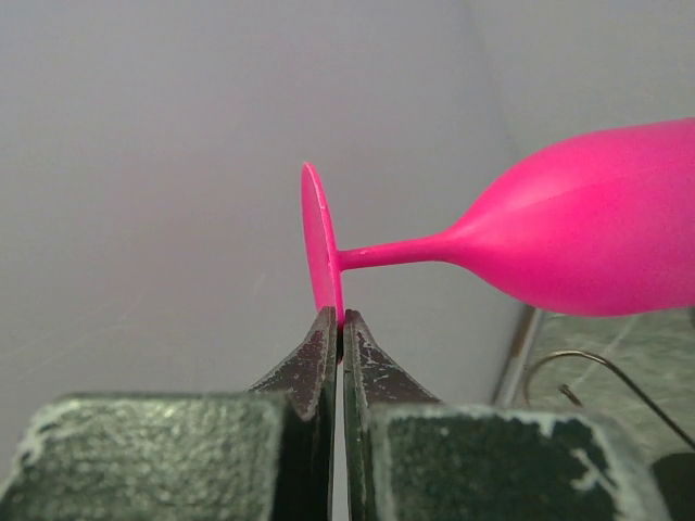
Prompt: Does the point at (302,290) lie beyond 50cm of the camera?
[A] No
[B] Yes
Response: A

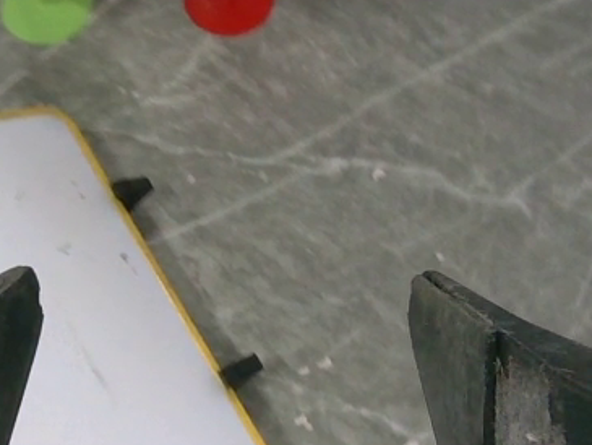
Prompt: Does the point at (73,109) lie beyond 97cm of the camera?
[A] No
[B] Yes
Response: A

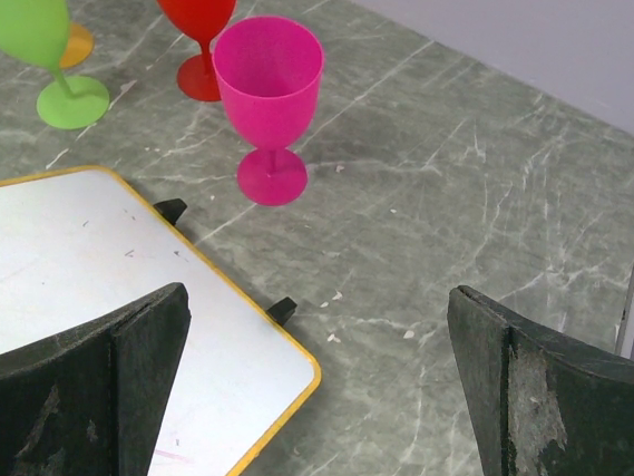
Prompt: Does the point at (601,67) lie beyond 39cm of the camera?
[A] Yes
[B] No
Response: A

